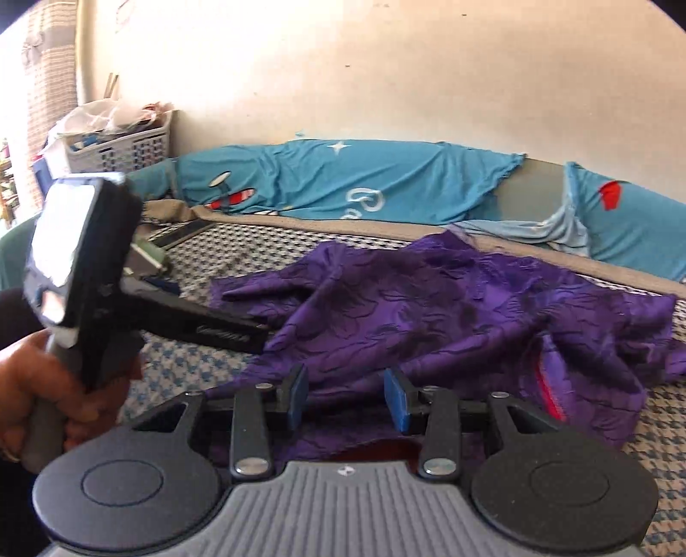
In the real scene, the surface at column 392, row 311 and the white basket at column 124, row 146 are separated by ninety centimetres, point to point.
The estimated distance from the surface at column 386, row 161 to the surface at column 284, row 220 is twenty-five centimetres.
Of the white basket at column 124, row 146 and the surface at column 465, row 58, the one in front from the camera's view is the surface at column 465, row 58.
The camera is separated from the surface at column 79, row 316 by twelve centimetres.
The surface at column 392, row 311 appears at a camera distance of thirty-two centimetres.
From the lens, the surface at column 402, row 114 is about fifty-nine centimetres away.
